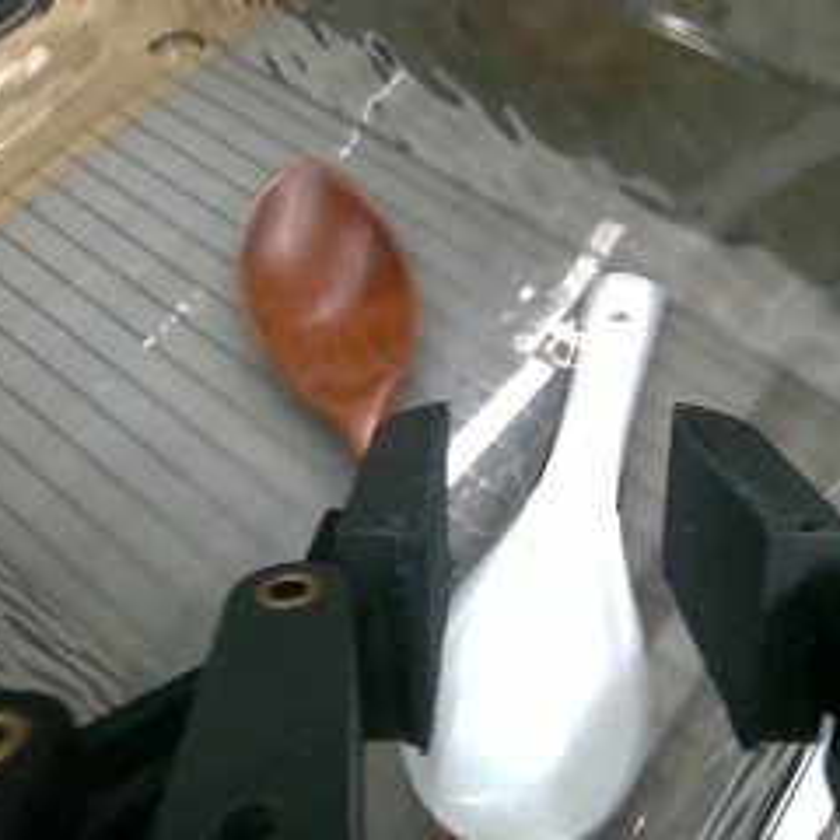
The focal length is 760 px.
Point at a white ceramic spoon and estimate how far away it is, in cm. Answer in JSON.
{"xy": [526, 768], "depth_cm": 11.8}
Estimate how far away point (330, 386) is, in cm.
17.5
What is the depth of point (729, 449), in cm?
9.1
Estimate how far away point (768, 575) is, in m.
0.07
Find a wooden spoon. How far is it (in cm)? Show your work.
Pixel: (320, 271)
Edge pixels: (252, 210), (400, 374)
Apparent size = √((400 - 252)² + (374 - 210)²) = 221 px
Actual size ≈ 5.5 cm
Depth = focal length × actual size / apparent size = 760 × 5.5 / 221 = 18.9 cm
